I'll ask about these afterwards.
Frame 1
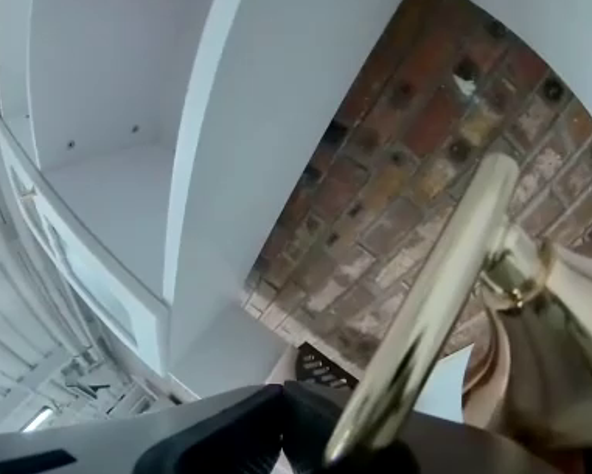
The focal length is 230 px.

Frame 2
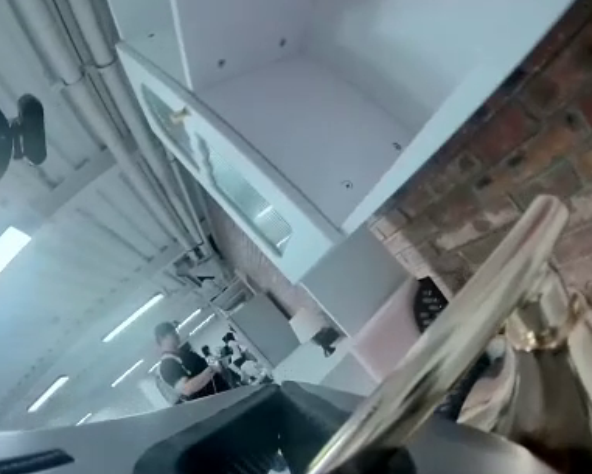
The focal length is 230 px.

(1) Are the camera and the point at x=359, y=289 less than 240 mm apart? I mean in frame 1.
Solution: no
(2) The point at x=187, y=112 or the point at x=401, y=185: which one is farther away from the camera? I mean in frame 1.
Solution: point at x=401, y=185
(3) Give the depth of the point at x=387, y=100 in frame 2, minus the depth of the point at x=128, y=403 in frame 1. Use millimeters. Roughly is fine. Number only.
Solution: -1824
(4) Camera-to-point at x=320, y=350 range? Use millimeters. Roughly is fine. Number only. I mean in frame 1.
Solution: 641
